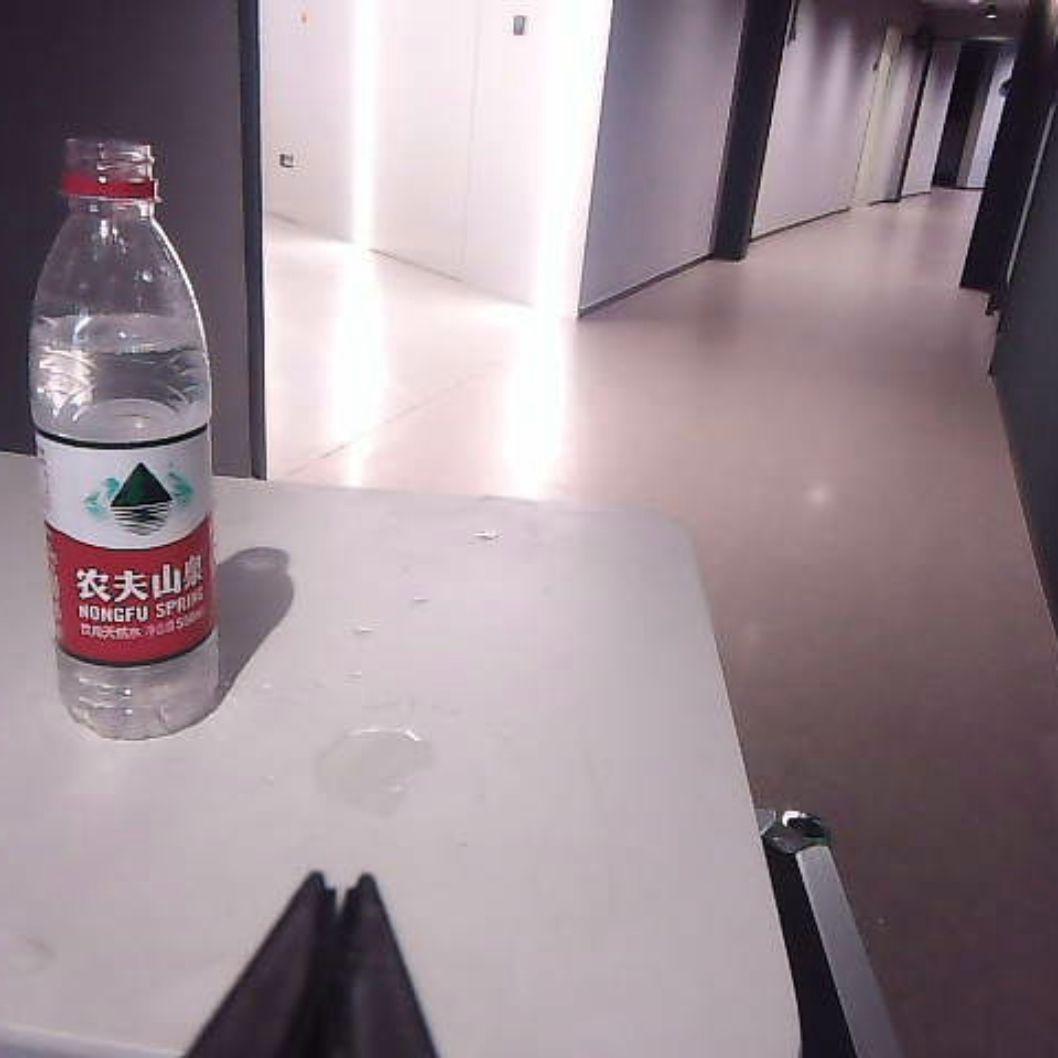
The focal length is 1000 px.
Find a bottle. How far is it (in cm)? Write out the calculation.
Pixel: (120, 375)
Opposite edges: (112, 140), (132, 737)
Apparent size = √((132 − 112)² + (737 − 140)²) = 597 px
Actual size ≈ 22.7 cm
Distance = focal length × actual size / apparent size = 1000 × 22.7 / 597 = 38.0 cm
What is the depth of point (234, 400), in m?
2.62
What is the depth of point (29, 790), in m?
0.38
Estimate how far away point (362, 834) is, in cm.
36.6
